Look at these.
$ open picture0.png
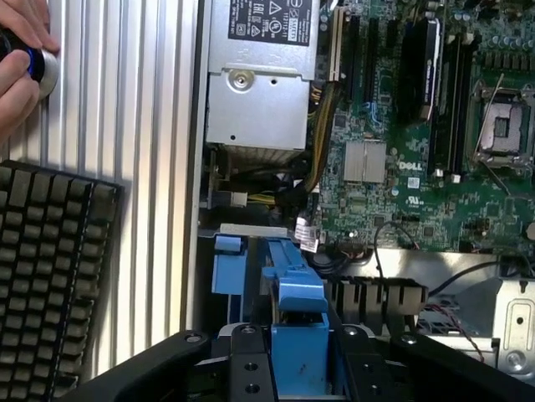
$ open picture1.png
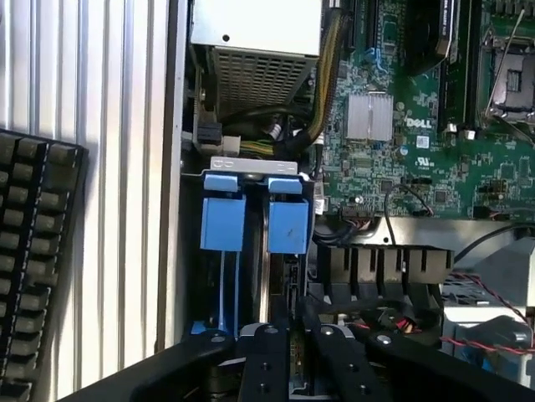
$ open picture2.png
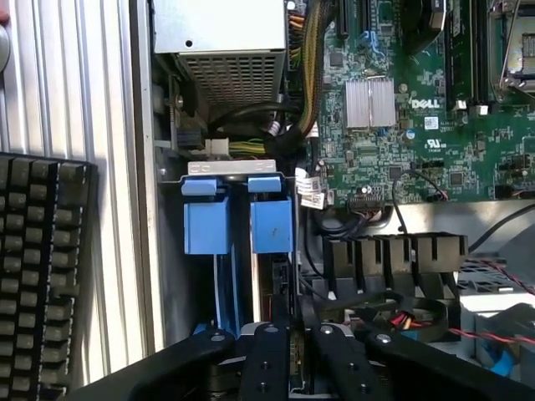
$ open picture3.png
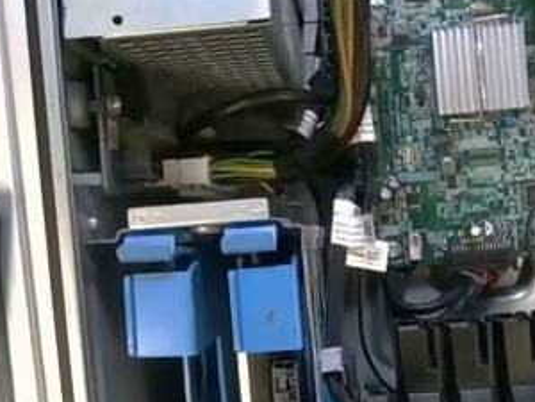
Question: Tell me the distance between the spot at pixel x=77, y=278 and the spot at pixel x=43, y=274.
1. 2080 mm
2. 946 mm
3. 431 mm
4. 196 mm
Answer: 4

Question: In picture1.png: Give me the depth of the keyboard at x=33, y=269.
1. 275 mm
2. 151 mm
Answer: 1

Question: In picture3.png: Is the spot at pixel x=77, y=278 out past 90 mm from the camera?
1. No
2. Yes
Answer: 2

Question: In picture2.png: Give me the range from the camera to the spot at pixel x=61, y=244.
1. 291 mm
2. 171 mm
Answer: 1

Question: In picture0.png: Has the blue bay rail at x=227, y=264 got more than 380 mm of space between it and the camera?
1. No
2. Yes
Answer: 1

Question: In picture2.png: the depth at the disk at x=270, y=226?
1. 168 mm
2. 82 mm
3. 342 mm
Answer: 1

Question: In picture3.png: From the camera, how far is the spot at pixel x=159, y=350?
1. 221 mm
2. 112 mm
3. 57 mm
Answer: 1

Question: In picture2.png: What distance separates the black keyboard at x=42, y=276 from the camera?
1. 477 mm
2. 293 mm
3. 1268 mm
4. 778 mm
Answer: 2

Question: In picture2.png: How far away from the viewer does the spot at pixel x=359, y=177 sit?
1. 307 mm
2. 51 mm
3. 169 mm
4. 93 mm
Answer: 1

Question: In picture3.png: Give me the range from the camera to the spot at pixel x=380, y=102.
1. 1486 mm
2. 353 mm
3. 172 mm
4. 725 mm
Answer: 2

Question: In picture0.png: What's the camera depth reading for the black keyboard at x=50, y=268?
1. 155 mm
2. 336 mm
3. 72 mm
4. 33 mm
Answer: 2

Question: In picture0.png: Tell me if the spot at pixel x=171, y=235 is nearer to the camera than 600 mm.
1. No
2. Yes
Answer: 2

